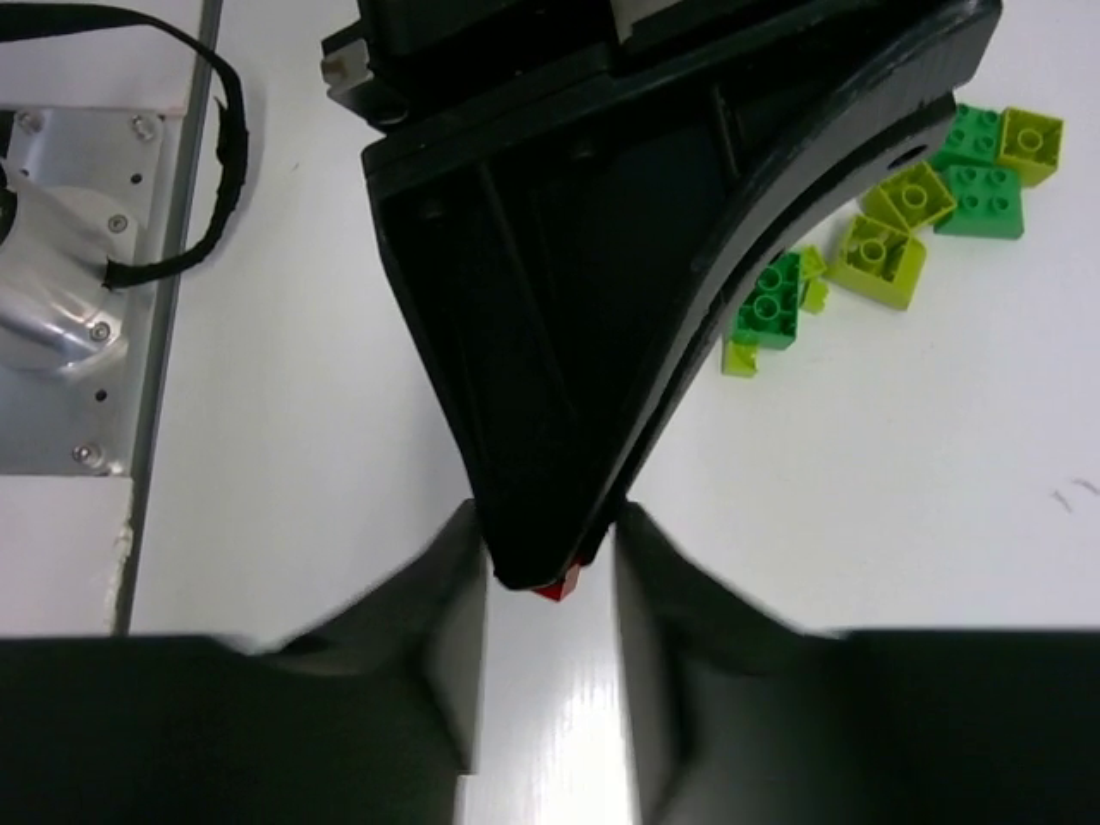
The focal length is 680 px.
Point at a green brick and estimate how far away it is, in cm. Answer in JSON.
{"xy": [987, 193], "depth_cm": 35.7}
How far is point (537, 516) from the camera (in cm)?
13.0
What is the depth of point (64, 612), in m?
0.32
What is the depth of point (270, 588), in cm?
32.6
